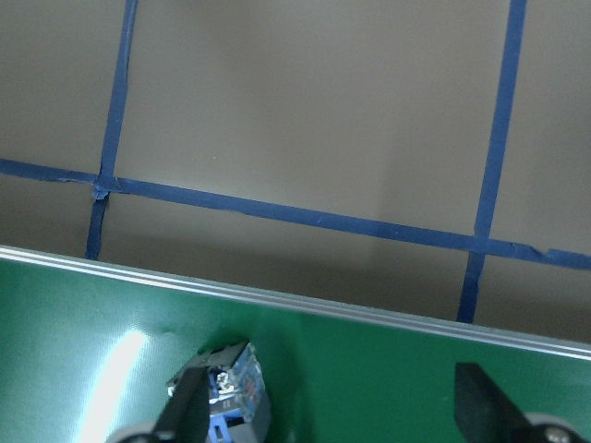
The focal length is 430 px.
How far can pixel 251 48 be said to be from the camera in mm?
272

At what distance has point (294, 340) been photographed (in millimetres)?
208

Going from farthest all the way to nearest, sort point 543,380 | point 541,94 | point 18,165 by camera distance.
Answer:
point 18,165 → point 541,94 → point 543,380

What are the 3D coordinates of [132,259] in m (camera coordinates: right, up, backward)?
(-0.108, -0.025, -0.281)

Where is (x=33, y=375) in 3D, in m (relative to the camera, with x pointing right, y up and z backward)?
(-0.135, -0.079, -0.218)

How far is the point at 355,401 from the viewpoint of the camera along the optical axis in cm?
20.7

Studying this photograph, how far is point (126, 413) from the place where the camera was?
21.5cm

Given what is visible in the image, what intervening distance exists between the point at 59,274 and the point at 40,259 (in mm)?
12

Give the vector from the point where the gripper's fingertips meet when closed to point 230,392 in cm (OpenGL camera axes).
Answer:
(-4.1, -1.7, -2.6)

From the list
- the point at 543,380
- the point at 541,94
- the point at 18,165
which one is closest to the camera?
the point at 543,380

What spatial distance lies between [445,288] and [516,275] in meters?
0.044

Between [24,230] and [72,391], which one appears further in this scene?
[24,230]

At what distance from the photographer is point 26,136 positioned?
0.284 m

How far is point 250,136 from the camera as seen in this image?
0.274 meters

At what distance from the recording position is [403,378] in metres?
0.205

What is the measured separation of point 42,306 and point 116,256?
6.9 centimetres

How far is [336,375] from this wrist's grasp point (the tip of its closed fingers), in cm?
5.0

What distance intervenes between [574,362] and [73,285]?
245 millimetres

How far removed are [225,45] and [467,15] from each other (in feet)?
0.495

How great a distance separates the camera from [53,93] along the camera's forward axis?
0.926 ft

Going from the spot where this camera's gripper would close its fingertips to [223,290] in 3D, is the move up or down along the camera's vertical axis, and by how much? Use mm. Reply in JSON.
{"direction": "up", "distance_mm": 24}

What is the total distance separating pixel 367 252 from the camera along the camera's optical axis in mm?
271

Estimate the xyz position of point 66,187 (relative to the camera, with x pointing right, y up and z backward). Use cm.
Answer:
(-15.2, 2.2, -28.3)

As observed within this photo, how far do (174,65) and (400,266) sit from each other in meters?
0.192

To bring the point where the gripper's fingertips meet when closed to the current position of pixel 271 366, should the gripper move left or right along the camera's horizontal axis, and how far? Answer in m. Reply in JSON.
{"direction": "left", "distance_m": 0.024}

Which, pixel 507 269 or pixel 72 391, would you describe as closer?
pixel 72 391
